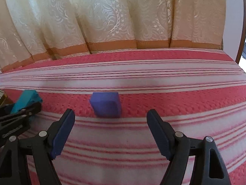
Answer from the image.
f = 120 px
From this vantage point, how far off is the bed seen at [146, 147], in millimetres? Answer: Roughly 126 mm.
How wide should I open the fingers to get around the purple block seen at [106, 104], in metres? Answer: That'd be about 0.042 m.
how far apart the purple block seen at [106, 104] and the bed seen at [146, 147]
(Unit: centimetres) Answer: It's about 8.1 cm.
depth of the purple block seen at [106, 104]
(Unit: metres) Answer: It's 0.154 m away.
